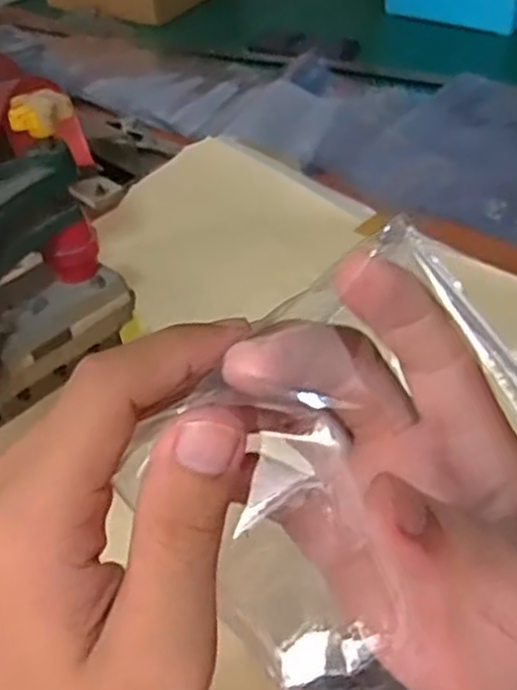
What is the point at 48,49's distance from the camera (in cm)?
128.0

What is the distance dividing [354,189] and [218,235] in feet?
0.53

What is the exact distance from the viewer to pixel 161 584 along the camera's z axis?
0.17m

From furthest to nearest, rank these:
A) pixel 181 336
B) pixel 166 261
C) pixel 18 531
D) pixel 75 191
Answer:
1. pixel 75 191
2. pixel 166 261
3. pixel 181 336
4. pixel 18 531

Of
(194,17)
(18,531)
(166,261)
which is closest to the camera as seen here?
(18,531)

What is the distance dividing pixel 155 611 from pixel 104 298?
0.37 meters

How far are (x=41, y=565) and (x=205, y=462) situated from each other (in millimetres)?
41

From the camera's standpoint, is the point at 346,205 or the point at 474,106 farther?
the point at 474,106

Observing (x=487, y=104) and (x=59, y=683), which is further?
(x=487, y=104)

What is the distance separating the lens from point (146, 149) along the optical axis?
3.041ft

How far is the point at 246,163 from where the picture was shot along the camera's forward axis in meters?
0.83

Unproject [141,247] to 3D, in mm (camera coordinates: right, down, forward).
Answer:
(-118, -98, 761)

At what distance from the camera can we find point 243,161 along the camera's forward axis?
32.76 inches

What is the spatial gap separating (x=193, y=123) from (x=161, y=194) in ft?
0.61

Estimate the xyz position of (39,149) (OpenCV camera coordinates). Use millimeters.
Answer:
(-134, -119, 455)

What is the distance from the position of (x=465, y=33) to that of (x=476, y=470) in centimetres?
113.2

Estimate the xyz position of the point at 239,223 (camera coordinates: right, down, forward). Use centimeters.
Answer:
(-2.0, -12.6, 78.9)

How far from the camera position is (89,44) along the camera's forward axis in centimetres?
127.9

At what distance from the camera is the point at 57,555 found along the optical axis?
0.17 m

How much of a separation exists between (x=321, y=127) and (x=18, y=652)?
2.642 ft

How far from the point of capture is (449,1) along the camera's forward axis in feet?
3.84

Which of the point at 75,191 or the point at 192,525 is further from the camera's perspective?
the point at 75,191

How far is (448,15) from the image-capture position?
1.18 metres
